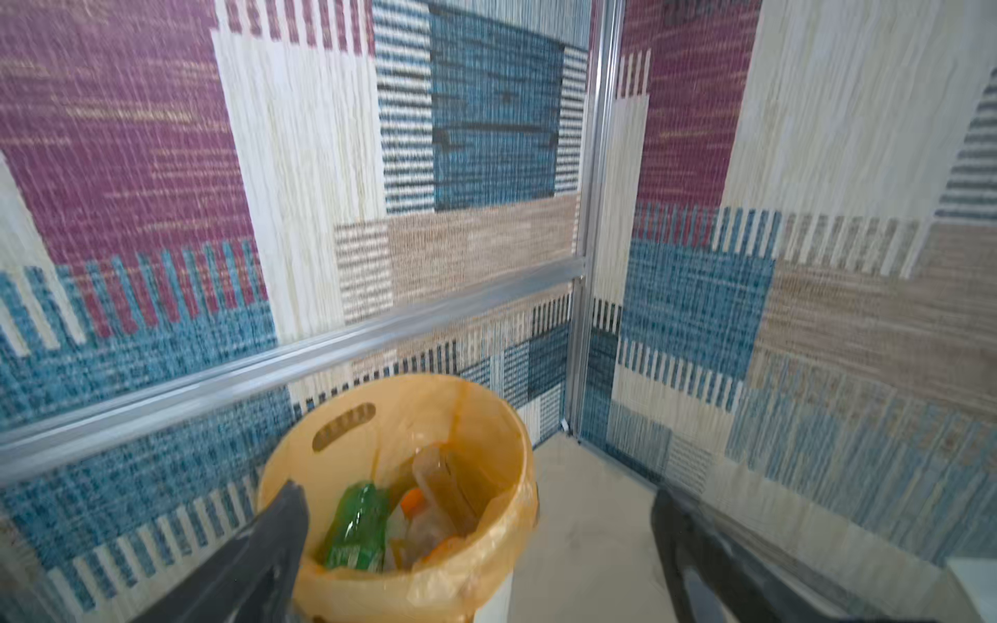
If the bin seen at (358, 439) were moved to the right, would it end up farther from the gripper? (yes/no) No
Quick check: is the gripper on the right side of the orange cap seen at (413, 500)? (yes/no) Yes
